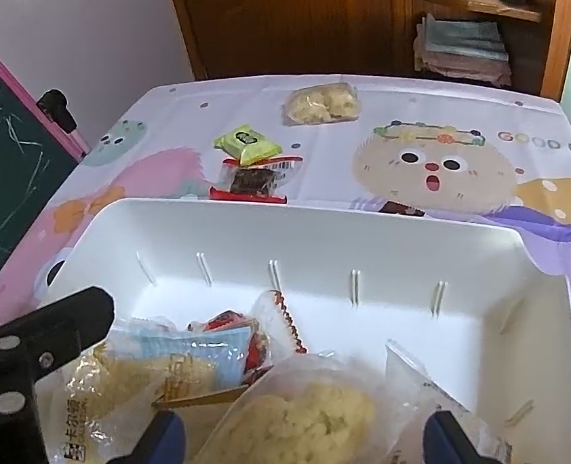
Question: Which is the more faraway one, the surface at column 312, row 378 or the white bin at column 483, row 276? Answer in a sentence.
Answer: Between the surface at column 312, row 378 and the white bin at column 483, row 276, the more distant from the lens is the white bin at column 483, row 276.

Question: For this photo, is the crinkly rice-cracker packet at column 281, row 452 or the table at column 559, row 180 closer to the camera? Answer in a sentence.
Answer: Between the crinkly rice-cracker packet at column 281, row 452 and the table at column 559, row 180, the one more in the foreground is the crinkly rice-cracker packet.

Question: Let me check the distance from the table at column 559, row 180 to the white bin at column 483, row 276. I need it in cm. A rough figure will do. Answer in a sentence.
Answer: From the table at column 559, row 180 to the white bin at column 483, row 276 it is 22 centimetres.

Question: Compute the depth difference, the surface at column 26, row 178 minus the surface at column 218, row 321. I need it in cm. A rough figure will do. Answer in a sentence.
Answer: From the camera, the surface at column 26, row 178 is more distant than the surface at column 218, row 321 by 38 centimetres.

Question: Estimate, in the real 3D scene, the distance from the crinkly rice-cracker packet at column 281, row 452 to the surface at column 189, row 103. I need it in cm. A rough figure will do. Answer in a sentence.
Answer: The 3D distance between the crinkly rice-cracker packet at column 281, row 452 and the surface at column 189, row 103 comes to 55 centimetres.

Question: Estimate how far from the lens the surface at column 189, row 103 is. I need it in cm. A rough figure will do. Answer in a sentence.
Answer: In camera coordinates, the surface at column 189, row 103 has a depth of 60 centimetres.

